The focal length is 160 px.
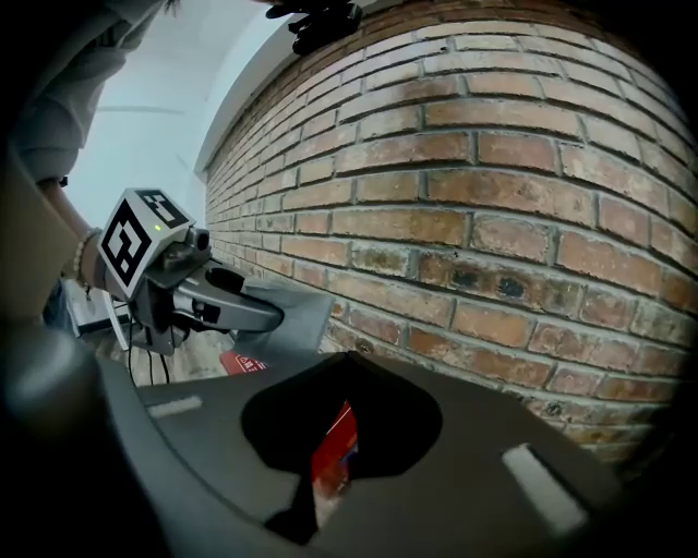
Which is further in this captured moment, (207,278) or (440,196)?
(440,196)

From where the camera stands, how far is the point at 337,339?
1.192 ft

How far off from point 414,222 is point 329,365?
217 millimetres

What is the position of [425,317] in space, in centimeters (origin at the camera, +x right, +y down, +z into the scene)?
(11.9, 6.8, 23.7)

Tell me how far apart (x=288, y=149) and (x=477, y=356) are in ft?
2.023

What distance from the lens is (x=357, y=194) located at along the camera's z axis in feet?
0.908

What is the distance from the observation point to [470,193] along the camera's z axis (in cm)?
17.4

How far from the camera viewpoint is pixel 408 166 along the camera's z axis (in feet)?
0.705

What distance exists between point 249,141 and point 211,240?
39.18 inches

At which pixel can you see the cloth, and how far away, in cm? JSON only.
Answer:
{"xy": [299, 315], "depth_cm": 16.8}

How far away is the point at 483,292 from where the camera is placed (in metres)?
0.183

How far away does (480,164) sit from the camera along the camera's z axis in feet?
0.514

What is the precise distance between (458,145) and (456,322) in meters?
0.250

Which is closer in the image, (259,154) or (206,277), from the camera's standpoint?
(206,277)

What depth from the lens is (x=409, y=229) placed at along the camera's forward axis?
0.764 ft

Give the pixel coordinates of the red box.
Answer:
(332, 449)

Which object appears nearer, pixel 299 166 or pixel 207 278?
pixel 207 278

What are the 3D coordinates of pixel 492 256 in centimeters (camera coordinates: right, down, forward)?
(18.4, -2.2, 17.1)

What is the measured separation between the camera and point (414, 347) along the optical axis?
0.253 metres
